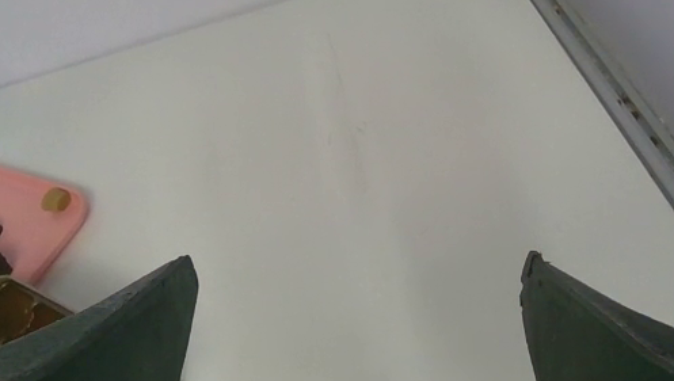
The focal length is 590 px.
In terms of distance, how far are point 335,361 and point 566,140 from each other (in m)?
0.27

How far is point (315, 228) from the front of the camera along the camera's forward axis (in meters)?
0.50

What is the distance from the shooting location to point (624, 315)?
0.10 m

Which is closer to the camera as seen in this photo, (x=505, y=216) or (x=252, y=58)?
(x=505, y=216)

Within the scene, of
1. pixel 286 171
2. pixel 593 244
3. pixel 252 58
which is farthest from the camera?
pixel 252 58

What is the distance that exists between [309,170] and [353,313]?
156 mm

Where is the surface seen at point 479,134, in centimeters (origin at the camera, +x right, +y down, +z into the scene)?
(12.9, -5.0, 52.3)

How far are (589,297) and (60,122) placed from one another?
0.68m

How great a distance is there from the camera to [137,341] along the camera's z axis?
110 millimetres

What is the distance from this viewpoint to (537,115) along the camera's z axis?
522mm

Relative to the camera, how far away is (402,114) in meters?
0.56

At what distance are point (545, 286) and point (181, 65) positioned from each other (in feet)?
2.08

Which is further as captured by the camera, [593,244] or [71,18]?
[71,18]

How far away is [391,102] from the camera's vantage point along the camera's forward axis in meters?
0.57

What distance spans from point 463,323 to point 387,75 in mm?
285

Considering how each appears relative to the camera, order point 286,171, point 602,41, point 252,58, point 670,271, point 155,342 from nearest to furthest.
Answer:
point 155,342, point 670,271, point 286,171, point 602,41, point 252,58

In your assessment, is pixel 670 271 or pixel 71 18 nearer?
pixel 670 271

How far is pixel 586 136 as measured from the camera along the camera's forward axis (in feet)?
1.62

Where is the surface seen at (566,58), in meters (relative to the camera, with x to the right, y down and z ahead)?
(0.222, -0.127, 0.557)

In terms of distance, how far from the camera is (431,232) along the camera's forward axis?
18.57 inches

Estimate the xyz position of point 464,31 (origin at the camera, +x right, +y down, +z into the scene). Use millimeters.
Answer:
(136, -167, 616)

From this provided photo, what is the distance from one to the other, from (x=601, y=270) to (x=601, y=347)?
354 mm

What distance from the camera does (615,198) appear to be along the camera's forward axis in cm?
45.0
